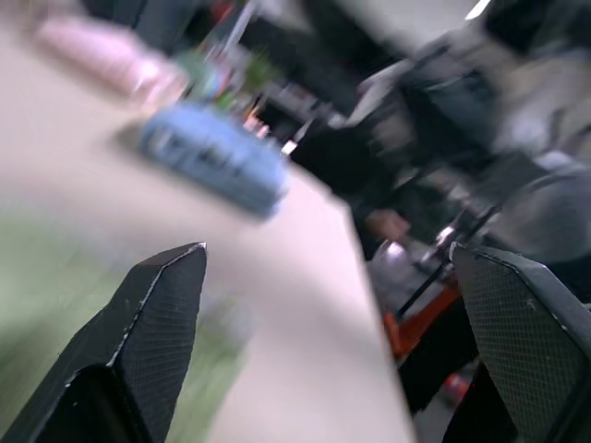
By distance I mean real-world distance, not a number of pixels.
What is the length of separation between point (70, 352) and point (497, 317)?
8.3cm

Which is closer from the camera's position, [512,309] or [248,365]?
[512,309]

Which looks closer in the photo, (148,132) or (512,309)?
(512,309)

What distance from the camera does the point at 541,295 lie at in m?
0.067

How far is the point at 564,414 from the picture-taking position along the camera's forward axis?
60 millimetres

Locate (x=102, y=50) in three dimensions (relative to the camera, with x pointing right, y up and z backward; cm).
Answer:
(-23.2, 20.9, -43.2)

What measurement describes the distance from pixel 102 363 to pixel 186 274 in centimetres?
3.3

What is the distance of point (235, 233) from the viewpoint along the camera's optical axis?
318mm

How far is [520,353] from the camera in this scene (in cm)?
7.0

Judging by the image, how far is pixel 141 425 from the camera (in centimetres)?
6.1

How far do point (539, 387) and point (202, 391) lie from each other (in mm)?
135

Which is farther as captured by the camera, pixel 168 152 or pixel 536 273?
pixel 168 152

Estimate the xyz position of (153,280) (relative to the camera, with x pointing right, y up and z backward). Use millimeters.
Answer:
(-28, -11, -71)

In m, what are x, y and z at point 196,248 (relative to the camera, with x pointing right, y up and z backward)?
(-0.026, -0.006, -0.094)

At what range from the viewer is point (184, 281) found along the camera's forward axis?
0.084 meters

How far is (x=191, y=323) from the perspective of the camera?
3.40 inches

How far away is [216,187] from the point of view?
1.191ft

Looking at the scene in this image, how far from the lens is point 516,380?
0.071 meters

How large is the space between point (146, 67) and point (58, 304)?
0.393 meters

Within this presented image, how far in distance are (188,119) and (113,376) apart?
343 millimetres

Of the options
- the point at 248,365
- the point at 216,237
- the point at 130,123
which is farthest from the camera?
the point at 130,123

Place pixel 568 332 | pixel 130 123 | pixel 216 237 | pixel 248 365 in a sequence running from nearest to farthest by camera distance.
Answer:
pixel 568 332 → pixel 248 365 → pixel 216 237 → pixel 130 123

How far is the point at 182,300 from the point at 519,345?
71 mm
